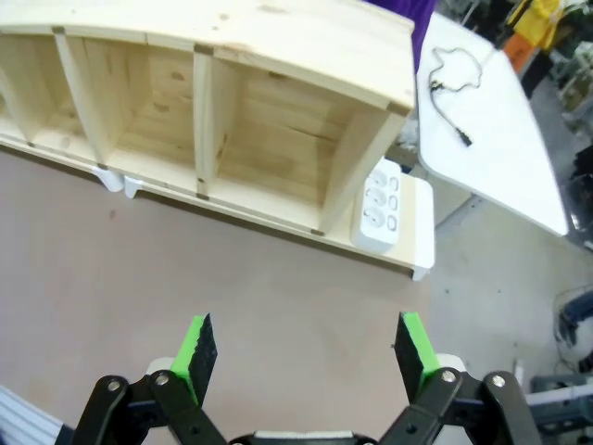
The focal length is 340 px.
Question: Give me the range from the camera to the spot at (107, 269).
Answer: Approx. 478 millimeters

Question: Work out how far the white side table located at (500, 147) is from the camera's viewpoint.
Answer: Approx. 928 millimeters

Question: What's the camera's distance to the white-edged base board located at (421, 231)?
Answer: Approx. 593 millimeters

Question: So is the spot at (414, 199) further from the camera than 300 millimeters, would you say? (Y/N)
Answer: Y

